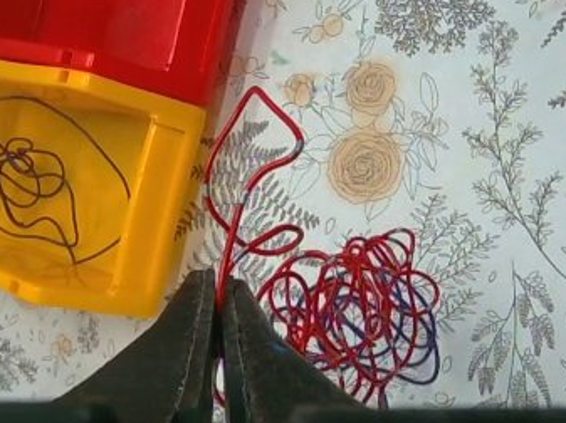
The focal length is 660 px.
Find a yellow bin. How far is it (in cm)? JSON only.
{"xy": [42, 180], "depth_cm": 43.7}
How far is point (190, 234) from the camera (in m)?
0.387
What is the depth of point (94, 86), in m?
0.334
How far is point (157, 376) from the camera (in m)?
0.088
